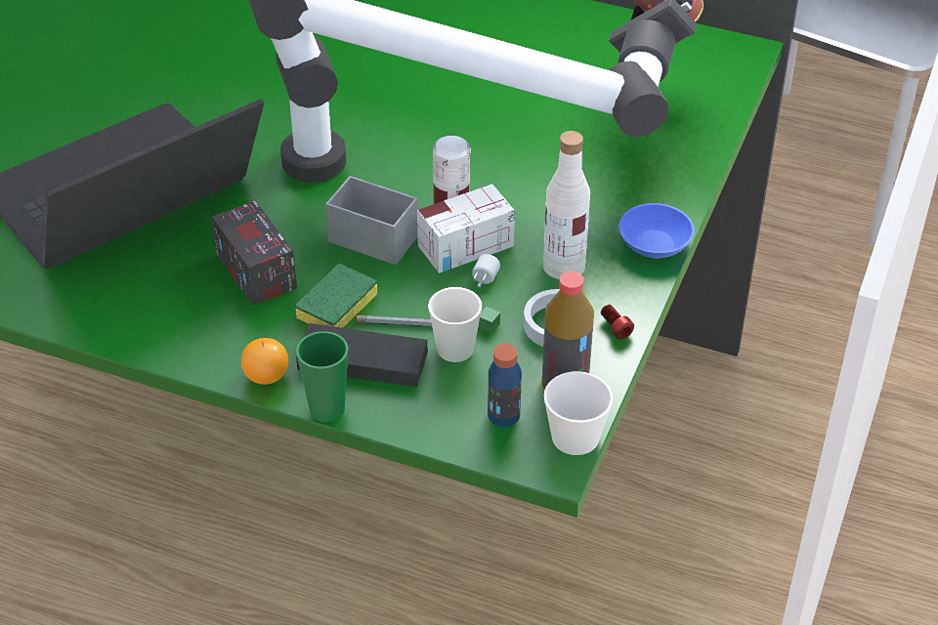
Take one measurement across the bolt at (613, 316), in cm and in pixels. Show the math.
Physical size ≈ 5.1 cm
Opposite edges: (606, 306), (628, 335)
Size in pixels = √((628 - 606)² + (335 - 306)²) = 36 px
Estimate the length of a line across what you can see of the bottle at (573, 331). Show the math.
Physical size ≈ 6.1 cm
Opposite edges: (545, 330), (593, 332)
Size in pixels = √((593 - 545)² + (332 - 330)²) = 48 px
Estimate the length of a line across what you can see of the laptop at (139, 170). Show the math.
Physical size ≈ 40.3 cm
Opposite edges: (9, 227), (259, 119)
Size in pixels = √((259 - 9)² + (227 - 119)²) = 272 px
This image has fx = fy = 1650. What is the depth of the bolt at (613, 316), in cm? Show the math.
Depth = focal length · physical size / size in pixels = 1650 · 5.1 / 36 = 233.8 cm
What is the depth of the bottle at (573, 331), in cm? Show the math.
Depth = focal length · physical size / size in pixels = 1650 · 6.1 / 48 = 209.7 cm
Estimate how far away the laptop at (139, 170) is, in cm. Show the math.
Depth = focal length · physical size / size in pixels = 1650 · 40.3 / 272 = 244.5 cm
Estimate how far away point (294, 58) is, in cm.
233.1
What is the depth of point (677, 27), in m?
2.393
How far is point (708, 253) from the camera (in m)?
3.105
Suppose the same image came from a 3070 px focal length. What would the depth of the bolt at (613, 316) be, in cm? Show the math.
Depth = focal length · physical size / size in pixels = 3070 · 5.1 / 36 = 434.9 cm
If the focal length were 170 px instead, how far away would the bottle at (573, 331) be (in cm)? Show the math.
Depth = focal length · physical size / size in pixels = 170 · 6.1 / 48 = 21.6 cm
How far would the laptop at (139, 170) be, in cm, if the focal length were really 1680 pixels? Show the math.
Depth = focal length · physical size / size in pixels = 1680 · 40.3 / 272 = 248.9 cm
